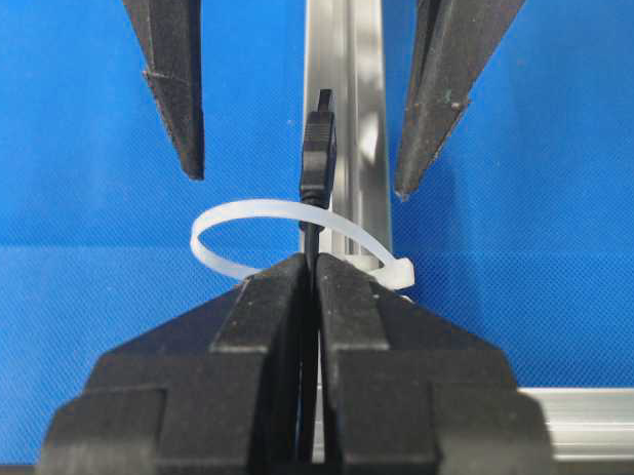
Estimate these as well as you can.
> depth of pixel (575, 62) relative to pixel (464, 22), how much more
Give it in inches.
6.5 inches
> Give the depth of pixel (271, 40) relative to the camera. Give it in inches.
11.5 inches
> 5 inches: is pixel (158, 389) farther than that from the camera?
no
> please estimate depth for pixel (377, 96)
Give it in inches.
9.4 inches
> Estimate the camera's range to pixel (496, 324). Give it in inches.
8.9 inches
